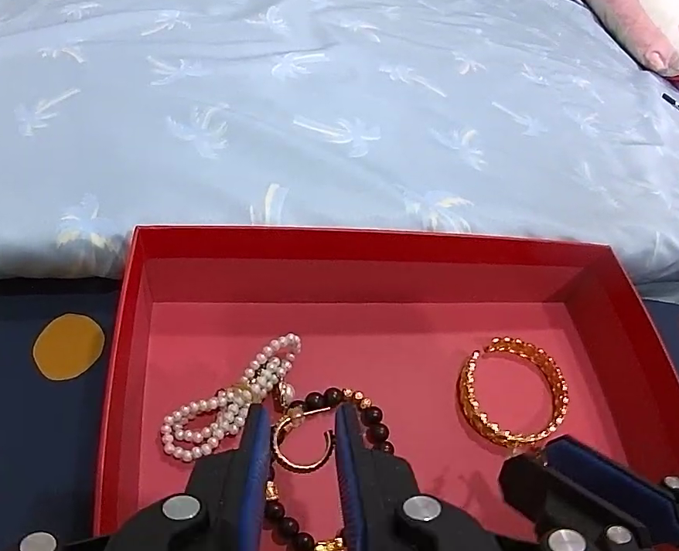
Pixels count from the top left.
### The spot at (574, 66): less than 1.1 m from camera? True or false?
true

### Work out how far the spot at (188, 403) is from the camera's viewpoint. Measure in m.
0.181 m

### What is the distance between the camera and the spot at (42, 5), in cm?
34.1 cm

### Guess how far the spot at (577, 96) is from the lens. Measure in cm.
42.0 cm

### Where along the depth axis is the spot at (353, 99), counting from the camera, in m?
0.296 m

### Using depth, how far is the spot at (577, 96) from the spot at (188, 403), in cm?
45.4 cm

